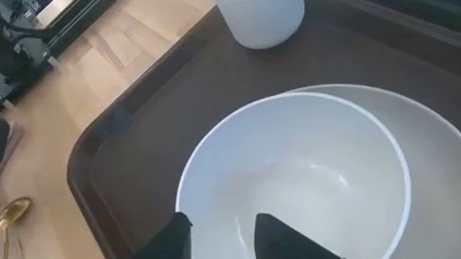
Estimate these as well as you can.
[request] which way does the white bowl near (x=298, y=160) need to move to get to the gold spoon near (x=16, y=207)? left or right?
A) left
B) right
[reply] A
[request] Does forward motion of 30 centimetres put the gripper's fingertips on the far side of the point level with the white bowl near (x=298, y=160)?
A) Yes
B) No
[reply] A
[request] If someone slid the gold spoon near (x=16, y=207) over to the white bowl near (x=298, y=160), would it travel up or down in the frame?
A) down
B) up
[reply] B
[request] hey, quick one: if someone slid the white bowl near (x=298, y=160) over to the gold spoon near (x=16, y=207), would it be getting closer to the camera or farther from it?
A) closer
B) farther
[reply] B
